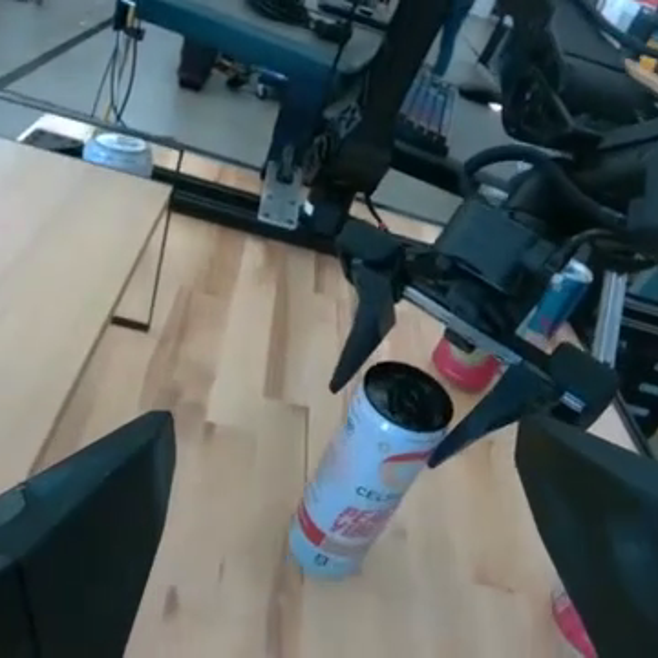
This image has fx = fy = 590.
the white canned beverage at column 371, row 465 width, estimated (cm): 5
